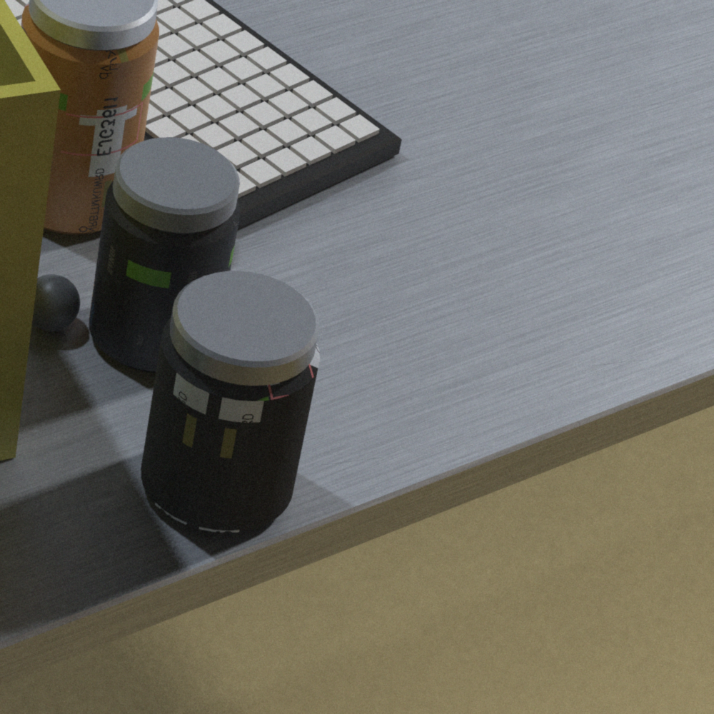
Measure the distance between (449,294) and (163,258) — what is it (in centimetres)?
20.2

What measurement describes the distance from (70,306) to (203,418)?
0.158 metres

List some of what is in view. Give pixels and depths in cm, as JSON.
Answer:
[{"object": "jar", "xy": [159, 241], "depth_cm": 149.9}]

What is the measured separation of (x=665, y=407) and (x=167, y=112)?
321 millimetres

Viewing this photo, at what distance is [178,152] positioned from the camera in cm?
152.5

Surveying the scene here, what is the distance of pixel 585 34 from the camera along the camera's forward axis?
6.097 ft

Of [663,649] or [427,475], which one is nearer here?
[427,475]

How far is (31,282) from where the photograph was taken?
4.668 feet

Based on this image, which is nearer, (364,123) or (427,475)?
(427,475)

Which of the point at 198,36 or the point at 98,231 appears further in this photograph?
the point at 198,36

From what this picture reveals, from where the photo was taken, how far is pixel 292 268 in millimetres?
1642

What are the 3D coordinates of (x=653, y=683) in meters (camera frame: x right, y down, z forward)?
(0.244, 0.268, 2.537)

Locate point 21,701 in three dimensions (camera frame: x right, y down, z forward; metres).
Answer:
(-0.262, 0.269, 2.409)

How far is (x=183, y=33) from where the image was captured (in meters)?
1.761

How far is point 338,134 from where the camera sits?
1.711m

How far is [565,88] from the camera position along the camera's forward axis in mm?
1811

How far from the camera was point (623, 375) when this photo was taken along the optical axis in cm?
161.9

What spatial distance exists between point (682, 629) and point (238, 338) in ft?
4.069
